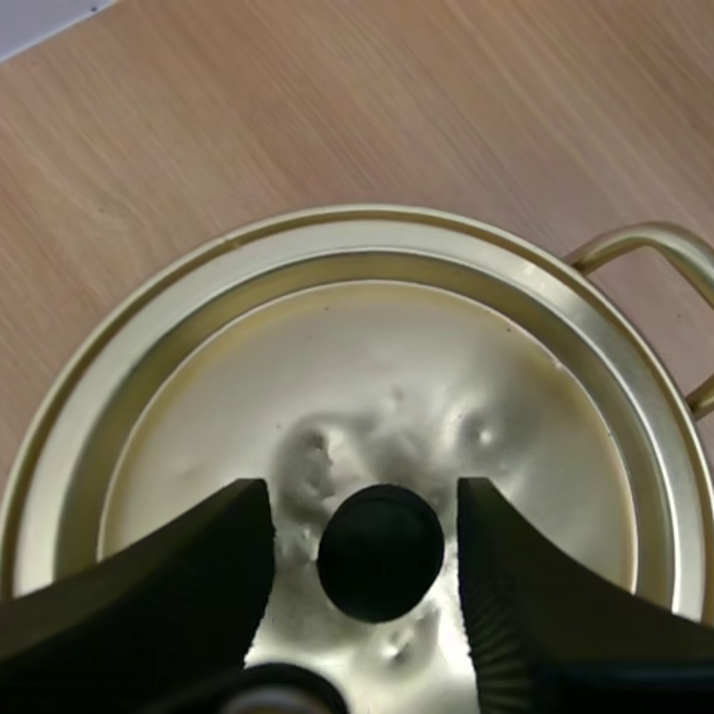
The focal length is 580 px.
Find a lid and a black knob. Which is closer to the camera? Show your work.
Lid: pixel (387, 359), depth ≈ 15.3 cm
Black knob: pixel (381, 552), depth ≈ 11.8 cm
Comparison: 11.8 < 15.3
Answer: black knob
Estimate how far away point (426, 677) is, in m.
0.140
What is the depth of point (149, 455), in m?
0.147
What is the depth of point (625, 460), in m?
0.154
